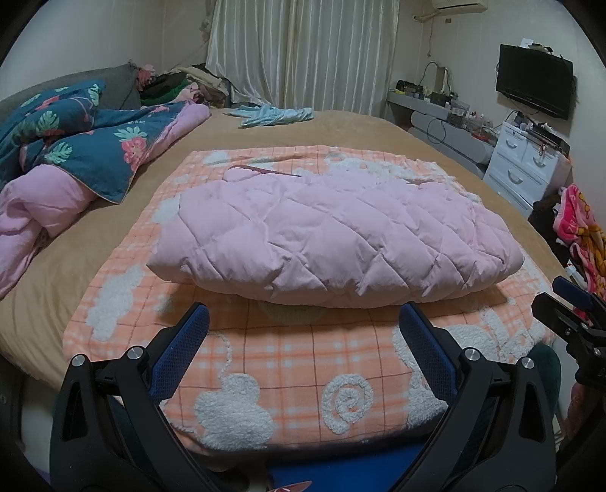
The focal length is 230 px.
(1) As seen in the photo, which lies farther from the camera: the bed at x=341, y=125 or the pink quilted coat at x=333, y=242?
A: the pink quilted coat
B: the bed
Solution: B
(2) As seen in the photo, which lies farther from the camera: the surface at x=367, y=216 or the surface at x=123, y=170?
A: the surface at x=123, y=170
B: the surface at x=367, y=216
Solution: A
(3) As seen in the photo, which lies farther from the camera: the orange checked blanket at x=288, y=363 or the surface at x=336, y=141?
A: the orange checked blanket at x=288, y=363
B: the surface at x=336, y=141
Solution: B
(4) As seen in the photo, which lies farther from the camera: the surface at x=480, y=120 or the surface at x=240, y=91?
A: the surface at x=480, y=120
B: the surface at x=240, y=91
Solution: B
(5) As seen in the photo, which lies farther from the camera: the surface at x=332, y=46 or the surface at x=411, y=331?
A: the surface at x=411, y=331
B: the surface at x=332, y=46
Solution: B
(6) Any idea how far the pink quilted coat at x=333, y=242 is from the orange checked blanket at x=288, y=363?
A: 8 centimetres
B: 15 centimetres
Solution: B
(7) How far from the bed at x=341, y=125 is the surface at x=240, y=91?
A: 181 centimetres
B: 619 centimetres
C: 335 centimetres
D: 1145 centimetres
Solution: A
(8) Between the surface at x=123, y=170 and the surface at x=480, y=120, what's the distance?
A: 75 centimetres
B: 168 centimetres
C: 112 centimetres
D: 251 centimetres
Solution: D
